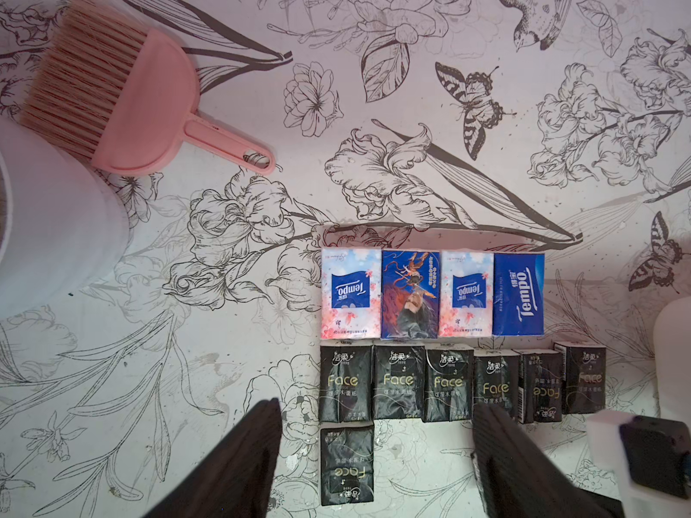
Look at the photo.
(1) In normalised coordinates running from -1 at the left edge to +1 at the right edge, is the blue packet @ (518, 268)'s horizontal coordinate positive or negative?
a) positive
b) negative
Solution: a
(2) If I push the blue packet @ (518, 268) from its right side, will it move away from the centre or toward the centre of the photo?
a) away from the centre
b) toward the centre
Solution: b
